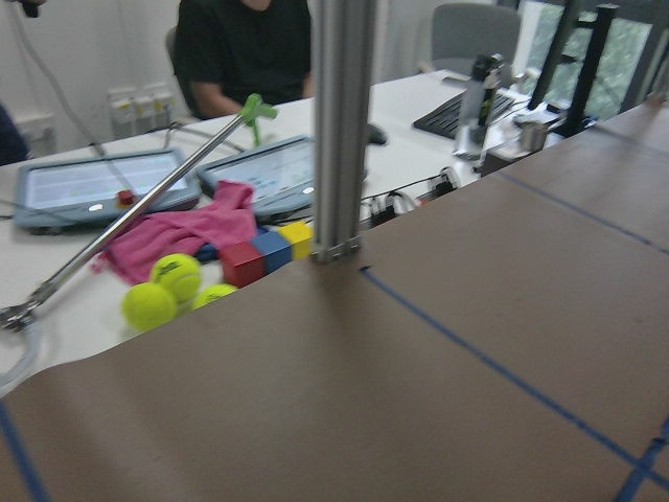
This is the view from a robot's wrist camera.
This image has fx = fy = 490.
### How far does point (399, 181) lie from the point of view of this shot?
102.5cm or so.

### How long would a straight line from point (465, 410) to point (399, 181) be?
About 64.3cm apart.

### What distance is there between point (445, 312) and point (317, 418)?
About 20.9cm, straight-line.

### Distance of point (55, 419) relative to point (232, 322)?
I get 18.2cm.

